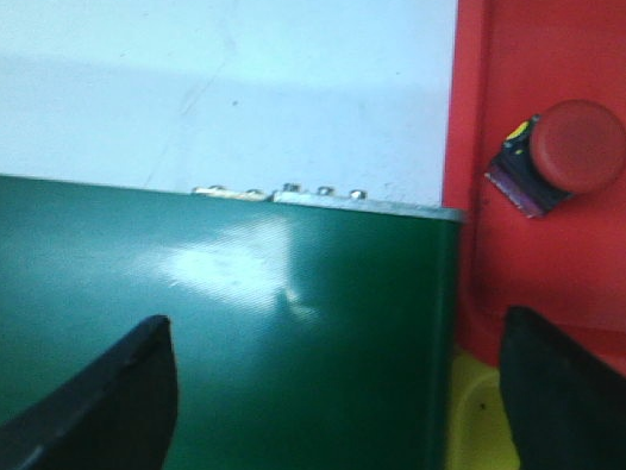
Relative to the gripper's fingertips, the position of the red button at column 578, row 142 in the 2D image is higher.
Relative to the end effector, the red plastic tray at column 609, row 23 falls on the right.
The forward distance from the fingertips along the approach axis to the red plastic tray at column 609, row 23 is 23.2 cm.
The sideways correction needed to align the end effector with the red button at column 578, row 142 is 9.1 cm right.
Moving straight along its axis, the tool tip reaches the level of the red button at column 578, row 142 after 12.6 cm.
